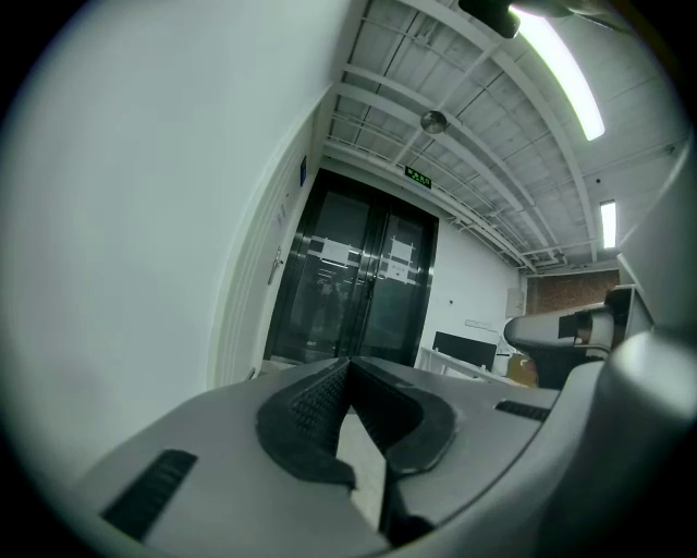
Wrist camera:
Give the depth of the surface at (329, 225) relative to the camera.
Answer: The range from the camera to the surface at (329, 225) is 1.97 metres.
Roughly how far is the surface at (413, 237) from the surface at (329, 225) in the actual scene?
Answer: A string stretched from the surface at (413, 237) to the surface at (329, 225) would measure 1.23 metres.
Depth to the surface at (316, 383), please.
Answer: The camera sees the surface at (316, 383) at a depth of 0.07 metres.
Please determine how far apart the surface at (432, 294) and the surface at (316, 383) are.
Answer: Between the surface at (432, 294) and the surface at (316, 383), the distance is 2.43 metres.
How much extra depth does the surface at (396, 316) have over the surface at (230, 274)?
Answer: The depth gap between the surface at (230, 274) and the farther surface at (396, 316) is 1.64 metres.
